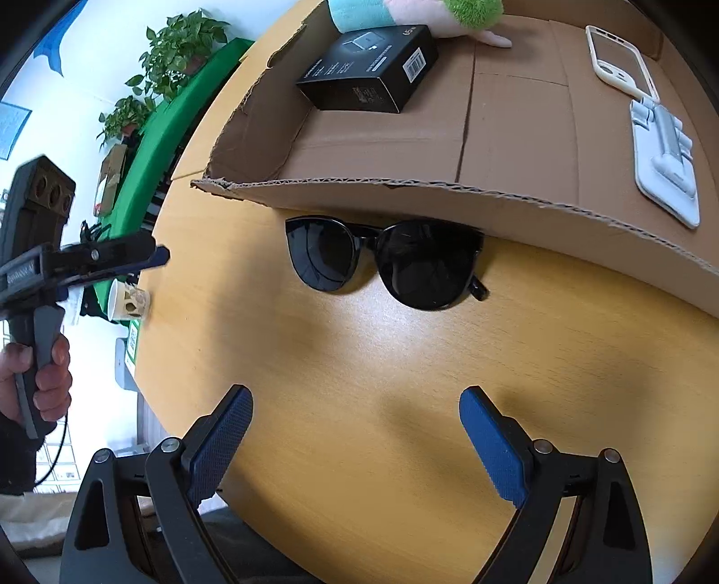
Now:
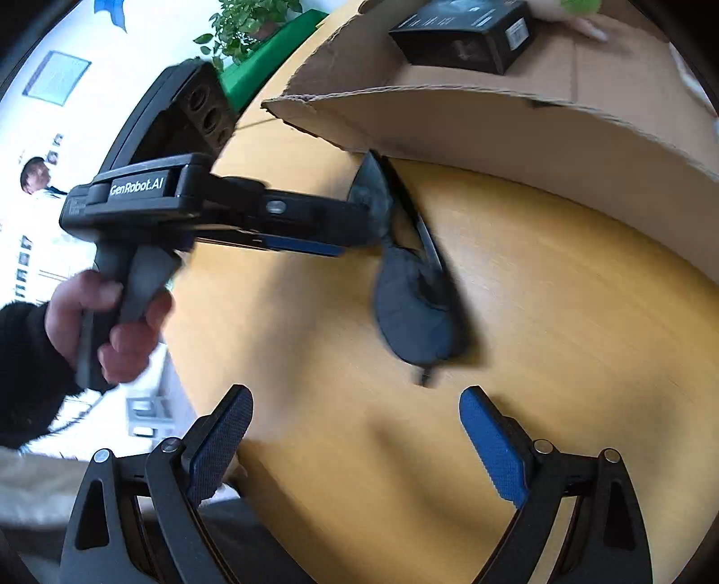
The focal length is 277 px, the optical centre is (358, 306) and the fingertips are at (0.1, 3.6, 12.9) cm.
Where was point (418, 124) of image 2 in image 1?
[315, 193]
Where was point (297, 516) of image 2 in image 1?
[282, 516]
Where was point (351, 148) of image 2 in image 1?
[273, 205]
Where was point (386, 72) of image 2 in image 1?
[298, 120]
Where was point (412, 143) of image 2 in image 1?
[318, 202]
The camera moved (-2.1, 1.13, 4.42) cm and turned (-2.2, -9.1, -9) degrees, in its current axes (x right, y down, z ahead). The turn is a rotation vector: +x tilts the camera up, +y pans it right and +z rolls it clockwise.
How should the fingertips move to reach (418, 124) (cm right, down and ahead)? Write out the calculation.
Match in image 1: (315, 193)
Lens distortion: too large to triangulate
Estimated depth ≈ 11.2 cm
Right of the camera ≈ 2.9 cm
Down from the camera ≈ -8.9 cm
Offset = (right, down, depth) − fingertips = (2.9, -8.9, 11.2) − (0.1, 3.6, 12.9) = (2.8, -12.5, -1.7) cm
Would the fingertips close on that exact spot? no
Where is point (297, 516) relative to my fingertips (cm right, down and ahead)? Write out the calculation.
Match in image 1: (282, 516)
Lens distortion: too large to triangulate
Estimated depth ≈ 16.8 cm
Right of the camera ≈ -4.8 cm
Down from the camera ≈ 16.5 cm
Offset = (right, down, depth) − fingertips = (-4.8, 16.5, 16.8) − (0.1, 3.6, 12.9) = (-4.9, 12.9, 3.9) cm
Would the fingertips close on that exact spot? no
